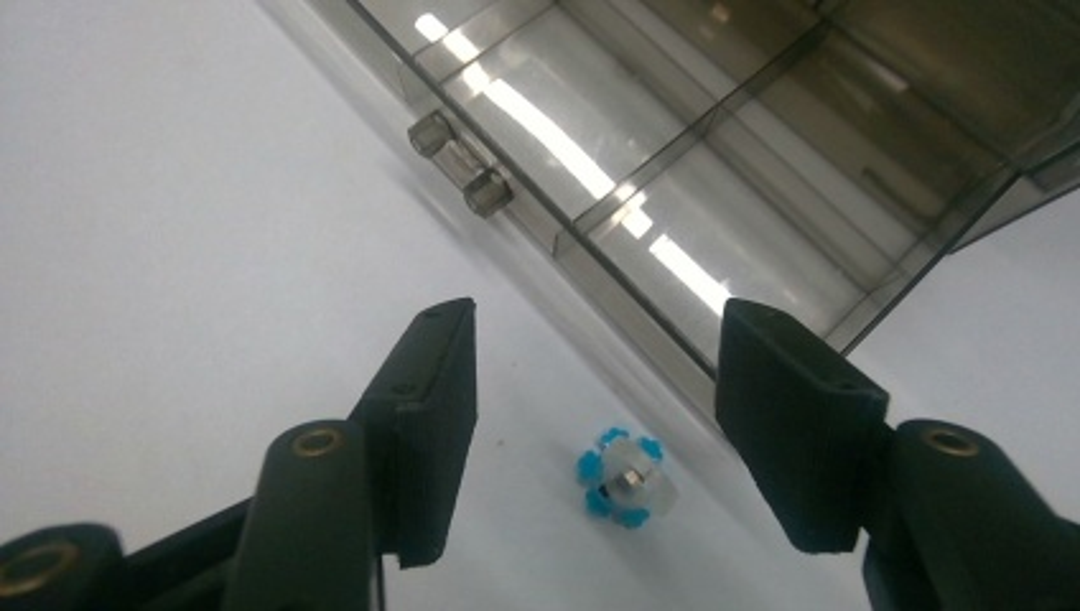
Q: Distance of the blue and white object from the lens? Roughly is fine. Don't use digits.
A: fourteen centimetres
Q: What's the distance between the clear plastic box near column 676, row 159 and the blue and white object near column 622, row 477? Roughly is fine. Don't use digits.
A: ten centimetres
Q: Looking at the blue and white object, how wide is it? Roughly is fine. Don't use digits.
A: two centimetres
